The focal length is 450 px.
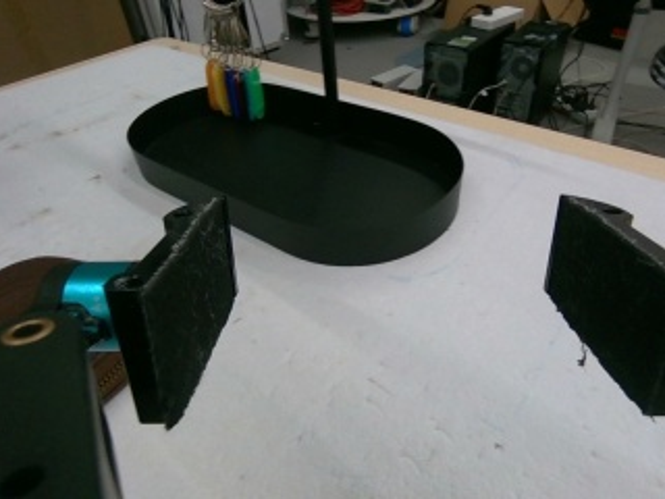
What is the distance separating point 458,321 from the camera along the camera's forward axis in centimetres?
24.2

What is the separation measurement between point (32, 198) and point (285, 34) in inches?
97.81

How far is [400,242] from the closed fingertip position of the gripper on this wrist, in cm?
16.4

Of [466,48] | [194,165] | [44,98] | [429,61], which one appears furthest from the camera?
[429,61]

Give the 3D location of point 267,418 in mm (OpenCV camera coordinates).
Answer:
(-30, 78, 210)

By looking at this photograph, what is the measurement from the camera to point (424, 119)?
43.7cm

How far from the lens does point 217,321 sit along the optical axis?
0.109 meters

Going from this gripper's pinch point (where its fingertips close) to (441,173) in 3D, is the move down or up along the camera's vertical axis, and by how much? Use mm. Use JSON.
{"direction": "up", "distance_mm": 65}

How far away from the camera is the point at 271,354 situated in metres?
0.237

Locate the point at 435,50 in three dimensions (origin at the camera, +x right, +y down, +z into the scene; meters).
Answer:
(0.349, -0.671, 1.505)

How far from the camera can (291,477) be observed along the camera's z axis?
0.620ft

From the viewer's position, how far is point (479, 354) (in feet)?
0.739

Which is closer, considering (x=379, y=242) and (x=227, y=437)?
(x=227, y=437)

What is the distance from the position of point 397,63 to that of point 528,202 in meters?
2.273

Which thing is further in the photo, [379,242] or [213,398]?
[379,242]

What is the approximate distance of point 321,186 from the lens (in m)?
0.352

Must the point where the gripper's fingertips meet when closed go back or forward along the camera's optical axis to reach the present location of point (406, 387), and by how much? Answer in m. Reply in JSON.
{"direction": "forward", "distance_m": 0.103}

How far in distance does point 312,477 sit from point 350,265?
0.128 m

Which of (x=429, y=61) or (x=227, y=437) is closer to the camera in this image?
(x=227, y=437)

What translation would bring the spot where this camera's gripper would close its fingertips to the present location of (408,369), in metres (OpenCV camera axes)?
(0.023, 0.053, 0.111)

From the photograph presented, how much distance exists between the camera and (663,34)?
4.412 ft

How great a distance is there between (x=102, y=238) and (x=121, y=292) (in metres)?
0.278

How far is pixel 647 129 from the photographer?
1.626 metres

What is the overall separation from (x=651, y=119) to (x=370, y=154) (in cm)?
182.9

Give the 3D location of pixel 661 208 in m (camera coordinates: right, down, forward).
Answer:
(0.227, -0.028, 0.298)

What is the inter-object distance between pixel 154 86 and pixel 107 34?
150.3 cm

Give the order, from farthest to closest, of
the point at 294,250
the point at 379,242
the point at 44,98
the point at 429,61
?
the point at 429,61
the point at 44,98
the point at 294,250
the point at 379,242
